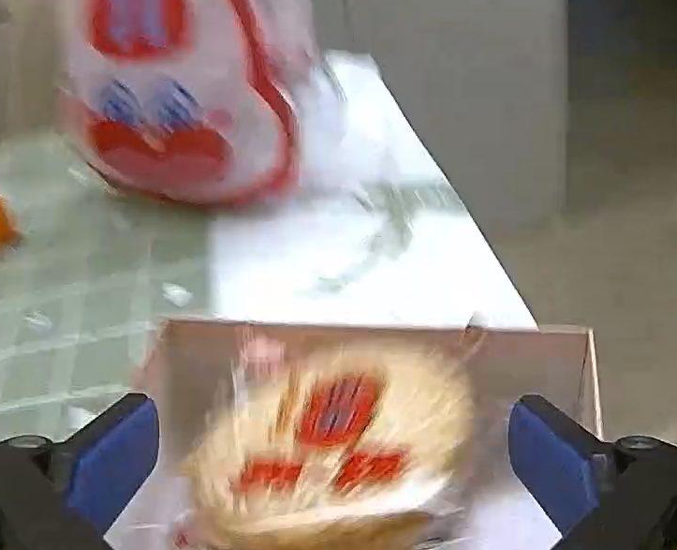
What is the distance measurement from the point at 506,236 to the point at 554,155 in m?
0.239

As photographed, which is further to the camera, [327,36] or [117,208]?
[327,36]

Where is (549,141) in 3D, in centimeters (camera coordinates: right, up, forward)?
(46.5, 29.2, 147.3)

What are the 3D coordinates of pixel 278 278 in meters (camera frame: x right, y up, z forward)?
(-0.037, -0.002, 0.434)

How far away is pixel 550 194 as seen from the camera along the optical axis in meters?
1.565

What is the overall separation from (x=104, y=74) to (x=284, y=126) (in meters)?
0.135

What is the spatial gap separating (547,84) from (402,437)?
50.55 inches

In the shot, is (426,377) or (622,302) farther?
(622,302)

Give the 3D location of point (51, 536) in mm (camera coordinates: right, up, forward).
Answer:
(-31, -29, 68)

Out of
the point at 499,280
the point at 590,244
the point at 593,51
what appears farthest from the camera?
the point at 593,51

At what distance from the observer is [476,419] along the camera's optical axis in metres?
0.305

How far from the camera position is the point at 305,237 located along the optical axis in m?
0.459

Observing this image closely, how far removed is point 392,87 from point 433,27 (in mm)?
148

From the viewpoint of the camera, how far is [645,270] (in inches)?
58.23

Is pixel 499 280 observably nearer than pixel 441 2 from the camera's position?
Yes

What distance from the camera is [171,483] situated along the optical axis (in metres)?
0.319

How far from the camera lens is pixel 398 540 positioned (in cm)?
23.6

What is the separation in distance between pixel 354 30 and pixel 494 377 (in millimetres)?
1115

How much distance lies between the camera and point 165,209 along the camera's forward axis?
0.512 meters

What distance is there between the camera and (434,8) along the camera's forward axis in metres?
1.264

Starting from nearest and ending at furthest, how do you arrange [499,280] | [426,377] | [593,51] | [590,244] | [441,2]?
[426,377] → [499,280] → [441,2] → [590,244] → [593,51]

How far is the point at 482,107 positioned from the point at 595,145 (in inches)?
24.18

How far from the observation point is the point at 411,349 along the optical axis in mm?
292
